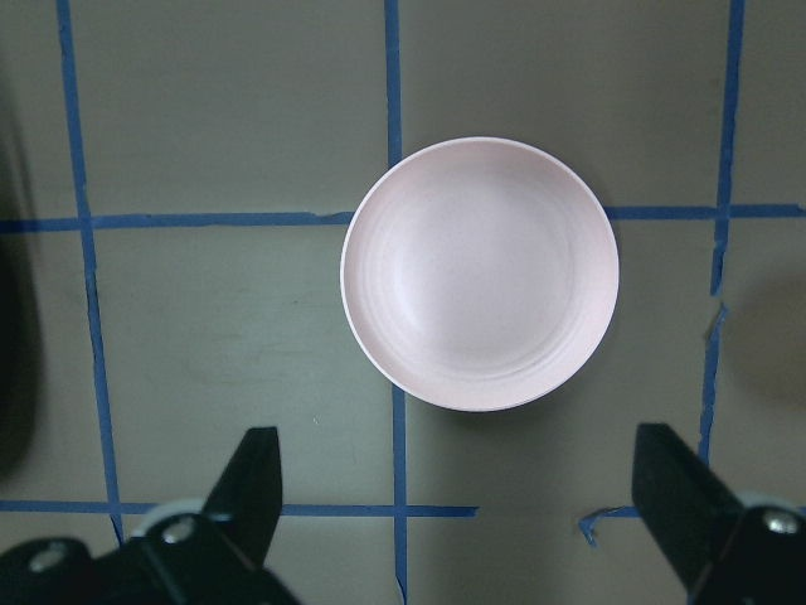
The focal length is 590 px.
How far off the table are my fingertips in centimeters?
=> About 30 centimetres
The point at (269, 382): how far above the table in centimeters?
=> About 0 centimetres
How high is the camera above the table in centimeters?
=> About 45 centimetres
